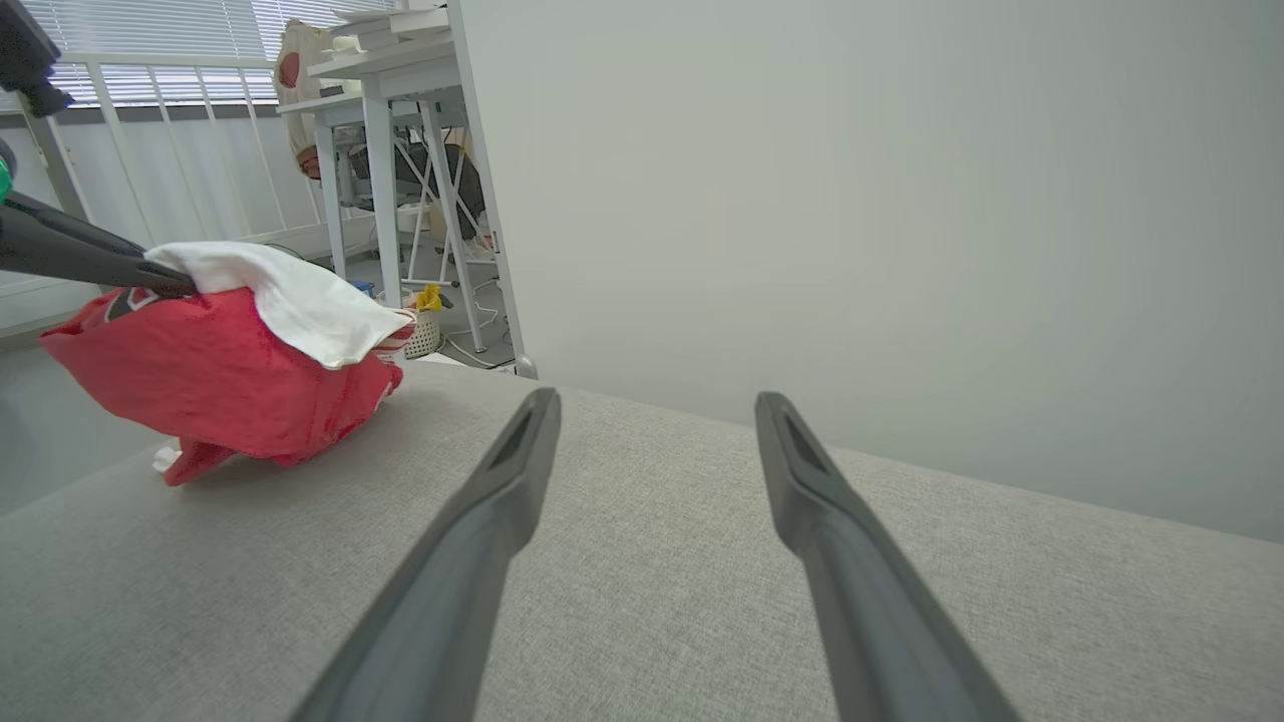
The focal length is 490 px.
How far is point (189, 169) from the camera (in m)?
2.252
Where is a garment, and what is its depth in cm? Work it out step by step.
Pixel: (221, 371)
Endpoints: (153, 248), (333, 444)
Size in pixels = sqrt((333 - 153)^2 + (444 - 248)^2) = 266 px
True size ≈ 15.3 cm
Distance from the camera = focal length * true size / size in pixels = 490 * 15.3 / 266 = 28.2 cm
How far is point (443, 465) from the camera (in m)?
0.349
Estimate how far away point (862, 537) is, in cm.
7.1
